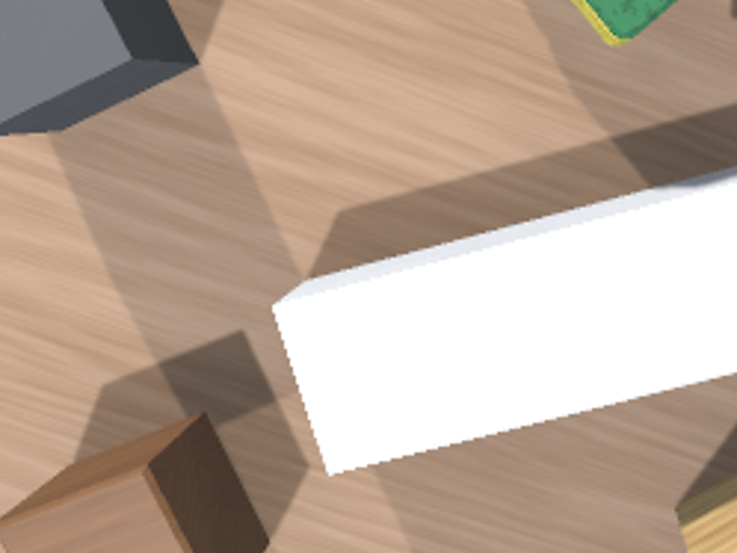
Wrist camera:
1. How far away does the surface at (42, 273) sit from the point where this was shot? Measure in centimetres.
22.9 cm
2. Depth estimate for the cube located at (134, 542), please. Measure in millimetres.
199 mm
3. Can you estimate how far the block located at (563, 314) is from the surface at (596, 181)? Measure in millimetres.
36 mm
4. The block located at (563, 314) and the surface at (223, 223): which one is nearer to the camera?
the block located at (563, 314)
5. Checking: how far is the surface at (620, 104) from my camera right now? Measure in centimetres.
19.9 cm
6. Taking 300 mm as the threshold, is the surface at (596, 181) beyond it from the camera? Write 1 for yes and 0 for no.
0
